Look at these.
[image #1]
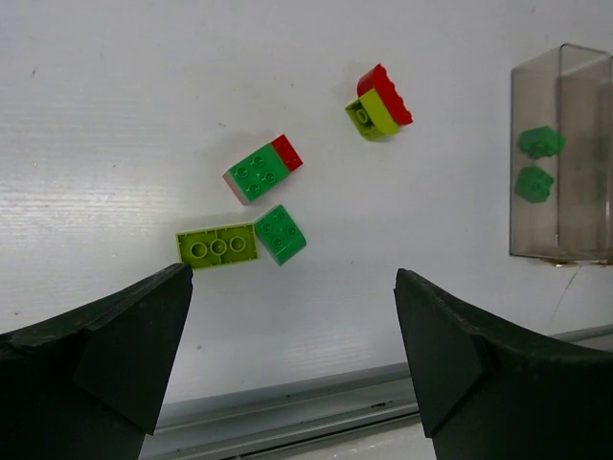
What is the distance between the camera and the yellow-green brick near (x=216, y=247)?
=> Maybe 12 in.
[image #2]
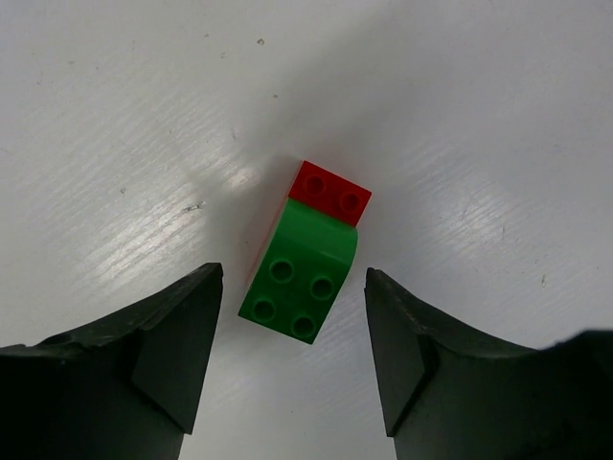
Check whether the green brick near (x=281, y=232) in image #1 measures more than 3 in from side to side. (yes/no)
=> no
